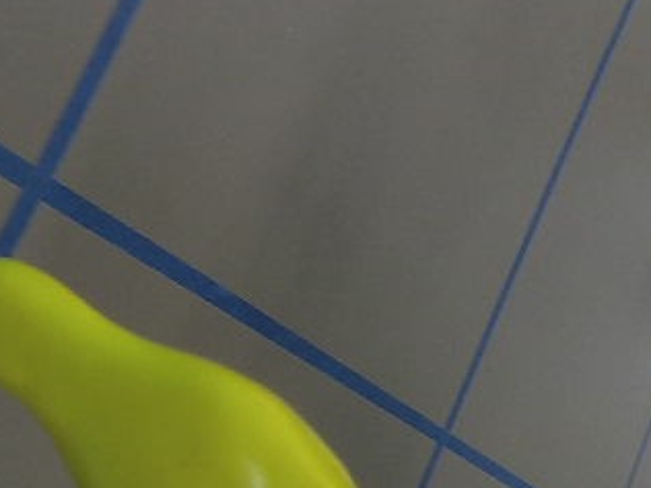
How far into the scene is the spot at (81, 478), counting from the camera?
Roughly 13.6 centimeters.
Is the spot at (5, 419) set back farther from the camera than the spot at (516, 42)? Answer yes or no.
No.
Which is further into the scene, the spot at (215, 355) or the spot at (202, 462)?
The spot at (215, 355).
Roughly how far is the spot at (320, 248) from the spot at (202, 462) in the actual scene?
Roughly 38.7 centimeters.
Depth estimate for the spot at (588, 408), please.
Roughly 86.6 centimeters.
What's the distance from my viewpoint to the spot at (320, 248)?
Roughly 51.2 centimeters.
